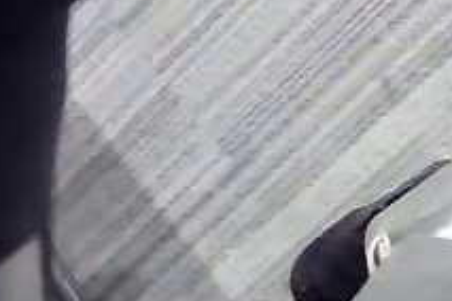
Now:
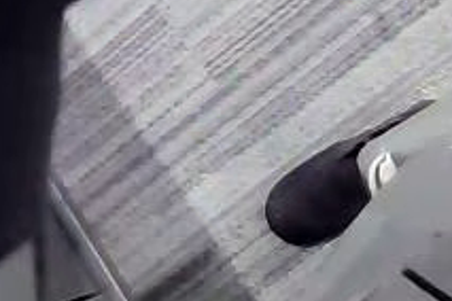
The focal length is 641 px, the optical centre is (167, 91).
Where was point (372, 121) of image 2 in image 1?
[388, 186]
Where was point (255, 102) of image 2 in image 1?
[270, 174]
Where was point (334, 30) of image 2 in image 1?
[341, 98]
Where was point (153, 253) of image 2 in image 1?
out of view
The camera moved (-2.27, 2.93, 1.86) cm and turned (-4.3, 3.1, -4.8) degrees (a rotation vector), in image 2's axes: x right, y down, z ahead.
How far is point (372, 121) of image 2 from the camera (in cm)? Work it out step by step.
In image 1: (388, 186)
Lens distortion: small
Corrected for the turn = (388, 186) rotated by (4.3, -3.1, 4.8) degrees = (342, 152)
Disparity in y = 152 - 121 = 31 px
Pixels from centre = 152 - 91 = 61 px
Depth = (focal length * move down - pixels from centre * move ahead) / disparity = (641 * 2.93 - 61 * 1.86) / 31 = (1878.13 - 113.46) / 31 = 1764.67 / 31 = 56.9 cm
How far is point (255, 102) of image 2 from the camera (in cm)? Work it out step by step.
In image 1: (270, 174)
Lens distortion: small
Corrected for the turn = (270, 174) rotated by (4.3, -3.1, 4.8) degrees = (229, 132)
Disparity in y = 132 - 102 = 30 px
Pixels from centre = 132 - 91 = 41 px
Depth = (focal length * move down - pixels from centre * move ahead) / disparity = (641 * 2.93 - 41 * 1.86) / 30 = (1878.13 - 76.26) / 30 = 1801.87 / 30 = 60.1 cm
